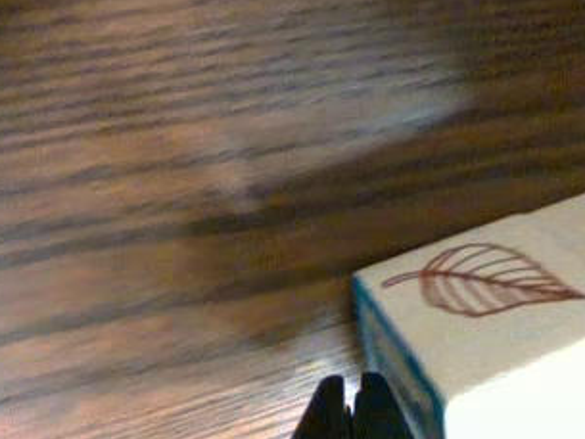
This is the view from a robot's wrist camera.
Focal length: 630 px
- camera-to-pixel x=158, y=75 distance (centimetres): 7.7
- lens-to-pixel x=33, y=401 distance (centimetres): 9.2
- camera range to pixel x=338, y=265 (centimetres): 9.7
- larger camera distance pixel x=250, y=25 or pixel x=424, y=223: pixel x=424, y=223
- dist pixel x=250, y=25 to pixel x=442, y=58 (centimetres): 2.8
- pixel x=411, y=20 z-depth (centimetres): 8.2
